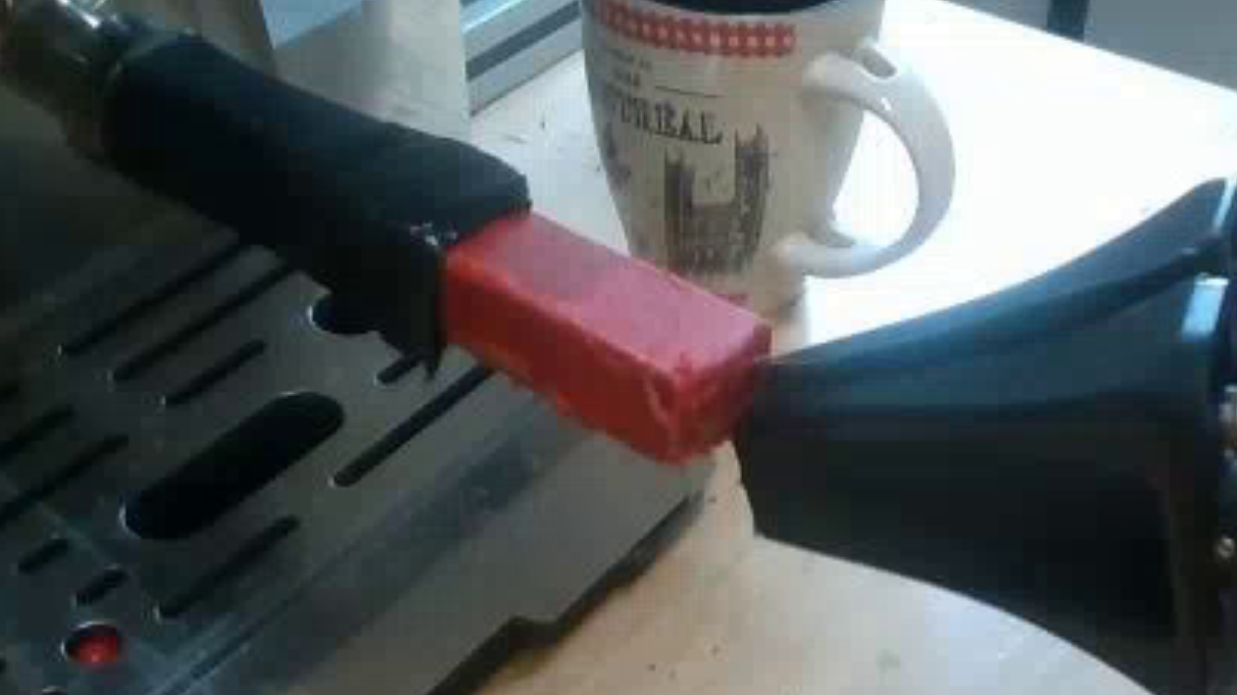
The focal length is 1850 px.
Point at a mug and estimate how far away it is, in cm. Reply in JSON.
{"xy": [782, 93], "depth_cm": 47.9}
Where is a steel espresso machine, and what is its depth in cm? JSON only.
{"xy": [114, 540], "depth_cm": 37.4}
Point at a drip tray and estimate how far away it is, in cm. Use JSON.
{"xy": [81, 601], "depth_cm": 36.5}
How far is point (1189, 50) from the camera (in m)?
1.25
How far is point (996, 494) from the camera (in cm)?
23.4
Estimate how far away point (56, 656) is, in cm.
35.2
